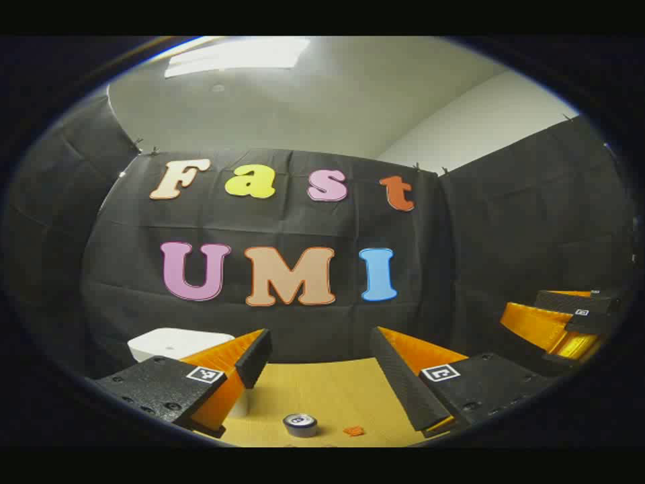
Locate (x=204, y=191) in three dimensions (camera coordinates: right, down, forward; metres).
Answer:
(-0.534, -0.260, 0.831)

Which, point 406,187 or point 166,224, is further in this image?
point 406,187

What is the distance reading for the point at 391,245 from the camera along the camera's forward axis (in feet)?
2.971

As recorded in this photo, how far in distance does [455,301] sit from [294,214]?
873 millimetres

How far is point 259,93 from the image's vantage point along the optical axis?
54.27 inches

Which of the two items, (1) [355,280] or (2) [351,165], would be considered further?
(2) [351,165]

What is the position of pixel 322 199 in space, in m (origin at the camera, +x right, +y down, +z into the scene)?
(0.002, -0.218, 0.952)

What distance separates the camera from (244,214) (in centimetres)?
84.1

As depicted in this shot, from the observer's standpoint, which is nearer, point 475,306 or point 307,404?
point 307,404

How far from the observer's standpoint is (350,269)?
2.809 ft

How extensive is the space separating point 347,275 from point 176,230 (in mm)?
766

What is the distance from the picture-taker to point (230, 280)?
2.486ft

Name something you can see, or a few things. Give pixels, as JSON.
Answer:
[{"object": "bin", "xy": [177, 343]}, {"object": "can", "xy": [299, 424]}, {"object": "small scrap", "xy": [354, 430]}]

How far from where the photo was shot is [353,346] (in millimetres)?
786

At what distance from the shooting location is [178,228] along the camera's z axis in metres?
0.755

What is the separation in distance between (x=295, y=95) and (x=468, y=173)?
1638mm

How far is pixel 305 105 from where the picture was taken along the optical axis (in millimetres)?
1623

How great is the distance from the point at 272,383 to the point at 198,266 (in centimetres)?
58.0
